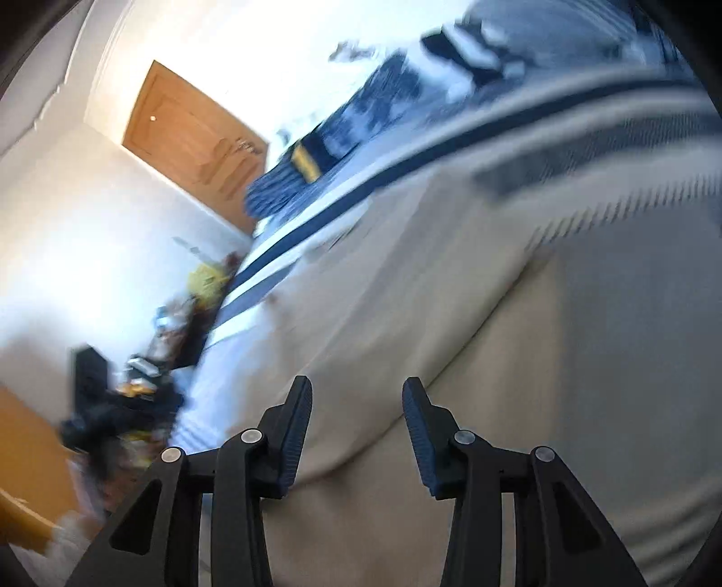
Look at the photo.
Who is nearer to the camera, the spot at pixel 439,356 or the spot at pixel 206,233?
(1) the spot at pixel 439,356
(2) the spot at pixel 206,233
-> 1
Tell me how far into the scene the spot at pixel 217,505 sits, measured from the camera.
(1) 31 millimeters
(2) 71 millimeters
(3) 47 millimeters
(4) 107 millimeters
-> 3
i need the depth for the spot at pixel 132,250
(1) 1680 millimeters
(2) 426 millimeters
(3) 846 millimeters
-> 1
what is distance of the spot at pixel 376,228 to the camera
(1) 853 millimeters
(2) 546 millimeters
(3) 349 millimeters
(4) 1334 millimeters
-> 3
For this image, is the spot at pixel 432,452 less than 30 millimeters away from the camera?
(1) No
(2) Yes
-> 1
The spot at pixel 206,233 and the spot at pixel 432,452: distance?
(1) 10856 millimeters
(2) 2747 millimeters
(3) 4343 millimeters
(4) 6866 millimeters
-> 2
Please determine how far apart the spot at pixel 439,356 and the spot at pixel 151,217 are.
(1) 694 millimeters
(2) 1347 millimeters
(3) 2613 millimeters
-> 3
